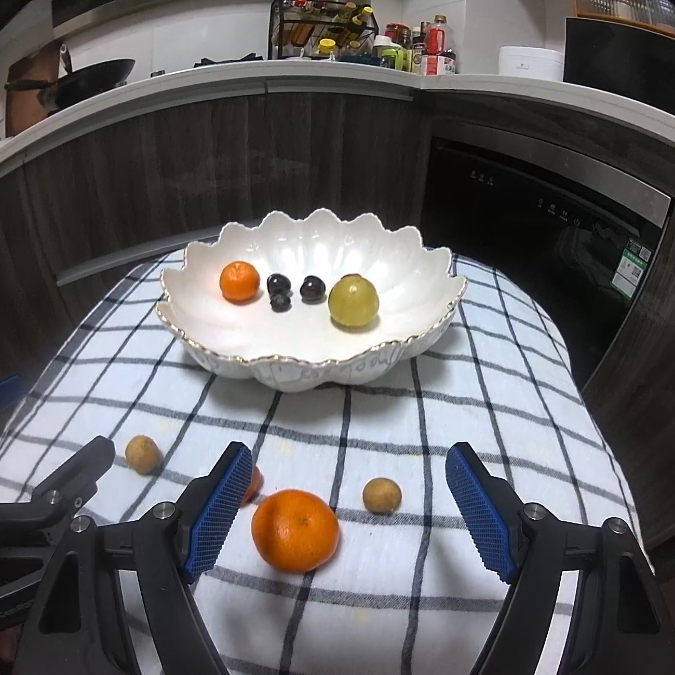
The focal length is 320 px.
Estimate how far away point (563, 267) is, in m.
0.450
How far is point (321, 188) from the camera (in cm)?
70.0
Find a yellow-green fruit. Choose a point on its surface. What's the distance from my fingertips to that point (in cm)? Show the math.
Where the fingertips would meet: at (351, 446), depth ≈ 12.9 cm
Yellow-green fruit: at (352, 301), depth ≈ 28.5 cm
Forward = object depth - fingertip depth = 28.5 - 12.9 = 15.6 cm
Right of the fingertips ≈ 0.2 cm
Down from the fingertips ≈ -8.7 cm
Straight-line distance = sqrt(forward^2 + right^2 + down^2) = sqrt(15.6^2 + 0.2^2 + (-8.7)^2) = 17.9 cm
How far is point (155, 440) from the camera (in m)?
0.207
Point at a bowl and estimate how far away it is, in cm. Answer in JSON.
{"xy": [313, 364], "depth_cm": 19.1}
